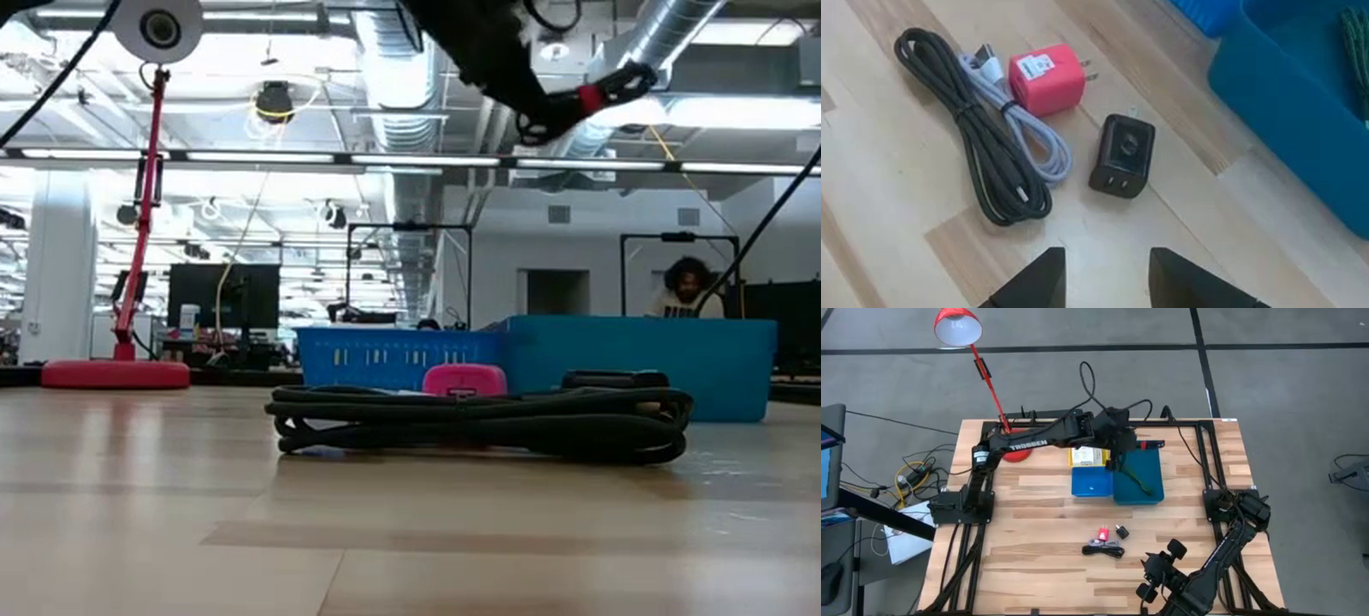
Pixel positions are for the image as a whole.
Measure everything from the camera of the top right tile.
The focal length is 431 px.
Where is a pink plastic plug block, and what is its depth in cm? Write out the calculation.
Pixel: (1047, 78)
Edges: (1009, 90), (1085, 72)
Size in the image = √((1085 - 1009)² + (90 - 72)²) = 78 px
True size ≈ 5.0 cm
Distance = focal length · true size / size in the image = 431 · 5.0 / 78 = 27.6 cm
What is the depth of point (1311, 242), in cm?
28.2
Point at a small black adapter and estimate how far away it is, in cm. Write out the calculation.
Pixel: (1121, 155)
Edges: (1114, 194), (1134, 118)
Size in the image = √((1134 - 1114)² + (194 - 118)²) = 79 px
True size ≈ 4.7 cm
Distance = focal length · true size / size in the image = 431 · 4.7 / 79 = 25.6 cm
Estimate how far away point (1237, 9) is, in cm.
26.7
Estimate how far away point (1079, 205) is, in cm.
26.4
